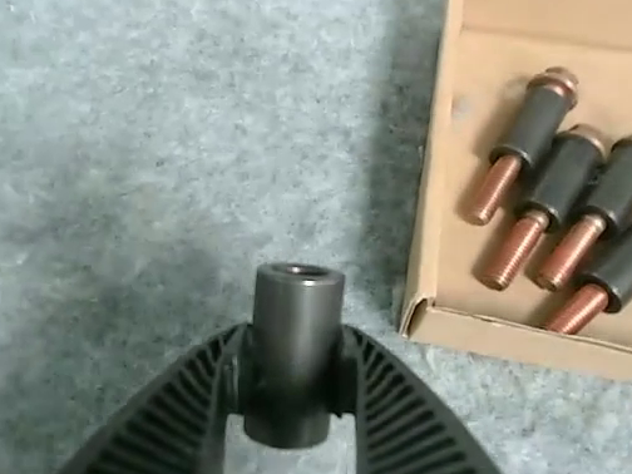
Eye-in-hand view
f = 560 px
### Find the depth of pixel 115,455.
About 3.4 inches

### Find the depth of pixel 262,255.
About 8.4 inches

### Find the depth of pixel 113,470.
About 3.3 inches

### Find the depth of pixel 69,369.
About 7.6 inches

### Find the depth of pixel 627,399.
About 7.5 inches

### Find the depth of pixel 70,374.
About 7.6 inches

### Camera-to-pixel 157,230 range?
About 8.5 inches

